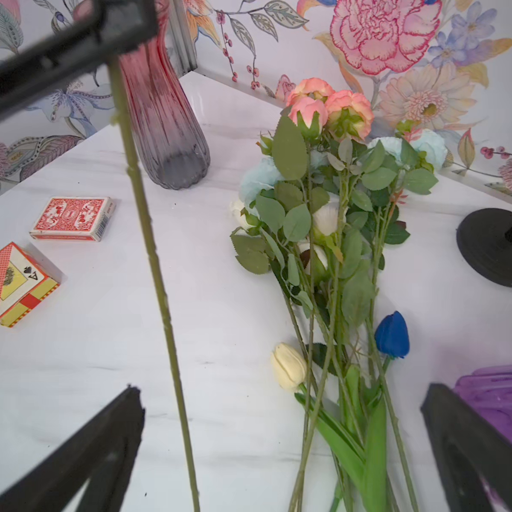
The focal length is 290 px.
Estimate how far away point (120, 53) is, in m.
0.084
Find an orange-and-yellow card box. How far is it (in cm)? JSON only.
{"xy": [10, 284], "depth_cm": 35.2}
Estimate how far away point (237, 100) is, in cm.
58.7
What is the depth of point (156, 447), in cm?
27.9
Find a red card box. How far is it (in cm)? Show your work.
Pixel: (72, 218)
Opposite edges: (40, 217), (109, 219)
Span in the image = sqrt((109 - 40)^2 + (219 - 217)^2) = 69 px
Actual span: about 9.5 cm
Depth = focal length * actual span / span in the image = 290 * 9.5 / 69 = 39.9 cm
